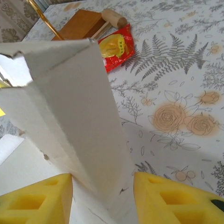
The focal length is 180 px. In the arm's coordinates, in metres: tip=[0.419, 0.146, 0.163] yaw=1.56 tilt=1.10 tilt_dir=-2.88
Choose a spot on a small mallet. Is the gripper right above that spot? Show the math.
Small mallet: at (112, 17)
Spot straight below the gripper: (103, 181)
Offset right in the picture ≈ -0.027 m, ignoring height (the point only appears right of the landing spot because of the viewpoint)
Offset up in the picture ≈ 0.360 m
Picture right, in the arm's axes = (cos(yaw), sin(yaw)) = (cos(1.56), sin(1.56)) = (0.011, 1.000)
Picture up, in the arm's axes = (-sin(yaw), cos(yaw)) = (-1.000, 0.011)
Move = offset right * picture right + offset up * picture up = -0.027 * (0.011, 1.000) + 0.360 * (-1.000, 0.011) = (-0.360, -0.023) m
Goal = tip + move = (0.419, 0.146) + (-0.360, -0.023) = (0.059, 0.123) m
Length of the move = sqrt((-0.360)^2 + (-0.023)^2) = 0.361 m
Lined up (within 0.02 m)? 0.361 >= 0.02, so no
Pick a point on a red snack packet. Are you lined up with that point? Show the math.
Red snack packet: at (115, 46)
Spot straight below the gripper: (103, 181)
Offset right in the picture ≈ -0.032 m, ignoring height (the point only appears right of the landing spot because of the viewpoint)
Offset up in the picture ≈ 0.281 m
Picture right, in the arm's axes = (cos(yaw), sin(yaw)) = (cos(1.56), sin(1.56)) = (0.011, 1.000)
Picture up, in the arm's axes = (-sin(yaw), cos(yaw)) = (-1.000, 0.011)
Move = offset right * picture right + offset up * picture up = -0.032 * (0.011, 1.000) + 0.281 * (-1.000, 0.011) = (-0.281, -0.029) m
Goal = tip + move = (0.419, 0.146) + (-0.281, -0.029) = (0.138, 0.117) m
Length of the move = sqrt((-0.281)^2 + (-0.029)^2) = 0.282 m
Lined up (within 0.02 m)? 0.282 >= 0.02, so no
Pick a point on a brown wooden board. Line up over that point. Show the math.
Brown wooden board: at (83, 23)
Spot straight below the gripper: (103, 181)
Offset right in the picture ≈ -0.110 m
Offset up in the picture ≈ 0.417 m
Picture right, in the arm's axes = (cos(yaw), sin(yaw)) = (cos(1.56), sin(1.56)) = (0.011, 1.000)
Picture up, in the arm's axes = (-sin(yaw), cos(yaw)) = (-1.000, 0.011)
Move = offset right * picture right + offset up * picture up = -0.110 * (0.011, 1.000) + 0.417 * (-1.000, 0.011) = (-0.418, -0.105) m
Goal = tip + move = (0.419, 0.146) + (-0.418, -0.105) = (0.001, 0.041) m
Length of the move = sqrt((-0.418)^2 + (-0.105)^2) = 0.431 m
Lined up before moving (within 0.02 m)? 0.431 >= 0.02, so no
